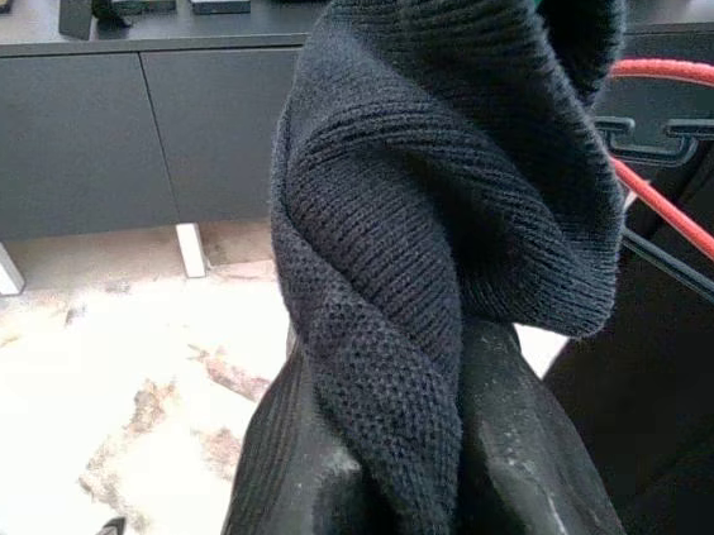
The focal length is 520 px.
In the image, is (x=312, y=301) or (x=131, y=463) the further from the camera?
(x=131, y=463)

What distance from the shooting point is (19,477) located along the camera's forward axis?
2.635ft

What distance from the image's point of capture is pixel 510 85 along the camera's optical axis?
62mm

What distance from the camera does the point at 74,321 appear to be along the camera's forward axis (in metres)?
1.03

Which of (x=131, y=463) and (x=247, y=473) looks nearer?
(x=247, y=473)

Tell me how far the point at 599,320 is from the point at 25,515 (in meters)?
0.94

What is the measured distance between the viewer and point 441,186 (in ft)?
0.21

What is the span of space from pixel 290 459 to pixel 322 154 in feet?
0.12

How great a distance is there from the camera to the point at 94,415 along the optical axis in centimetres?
88.2

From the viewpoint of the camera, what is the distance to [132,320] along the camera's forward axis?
103.9 centimetres

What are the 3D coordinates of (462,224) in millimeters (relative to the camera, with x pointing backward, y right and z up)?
(-68, 14, 6)

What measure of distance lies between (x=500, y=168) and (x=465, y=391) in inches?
1.10

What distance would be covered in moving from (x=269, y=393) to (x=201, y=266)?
109.2 cm

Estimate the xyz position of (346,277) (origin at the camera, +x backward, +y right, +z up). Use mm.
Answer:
(-61, -1, -1)

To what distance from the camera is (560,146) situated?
6.4 centimetres

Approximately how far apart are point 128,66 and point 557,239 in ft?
2.67

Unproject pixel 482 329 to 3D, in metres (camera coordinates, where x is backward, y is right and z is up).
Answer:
(-0.072, 0.018, -0.009)

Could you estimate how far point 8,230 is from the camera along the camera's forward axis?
88.8 cm

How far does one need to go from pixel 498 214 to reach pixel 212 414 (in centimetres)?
91.6

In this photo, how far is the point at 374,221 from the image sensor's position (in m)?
0.06

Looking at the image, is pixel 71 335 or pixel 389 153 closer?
pixel 389 153
